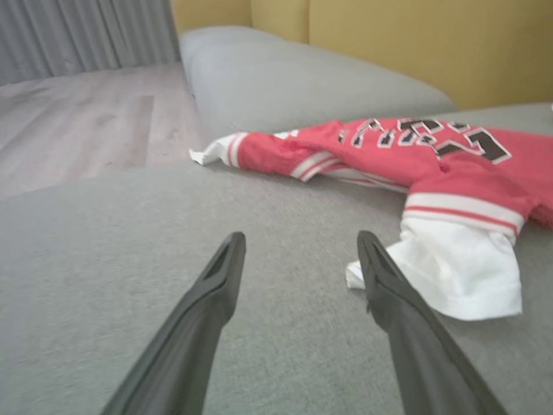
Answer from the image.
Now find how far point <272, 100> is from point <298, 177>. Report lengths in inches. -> Approximately 15.0 in
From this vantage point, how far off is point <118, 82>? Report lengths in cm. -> Approximately 249.6 cm
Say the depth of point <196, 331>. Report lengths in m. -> Approximately 0.067 m
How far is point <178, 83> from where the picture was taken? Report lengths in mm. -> Approximately 2320 mm
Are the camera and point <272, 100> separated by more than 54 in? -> No
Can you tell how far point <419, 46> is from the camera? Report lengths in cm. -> Approximately 77.1 cm
